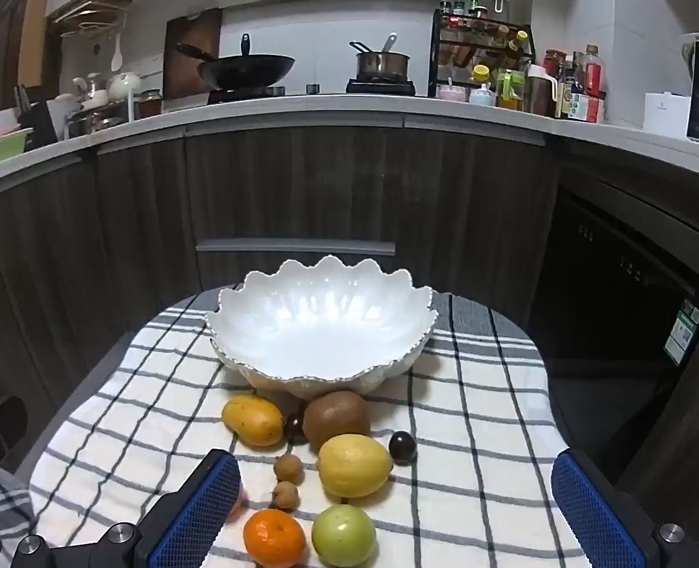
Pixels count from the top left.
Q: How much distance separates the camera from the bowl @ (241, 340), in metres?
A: 0.474 m
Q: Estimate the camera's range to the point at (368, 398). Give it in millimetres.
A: 405 mm
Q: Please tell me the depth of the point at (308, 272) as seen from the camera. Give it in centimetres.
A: 57.7 cm
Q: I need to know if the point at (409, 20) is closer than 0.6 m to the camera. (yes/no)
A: no
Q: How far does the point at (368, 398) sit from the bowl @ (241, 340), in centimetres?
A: 18.3 cm
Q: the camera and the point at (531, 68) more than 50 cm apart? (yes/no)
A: yes
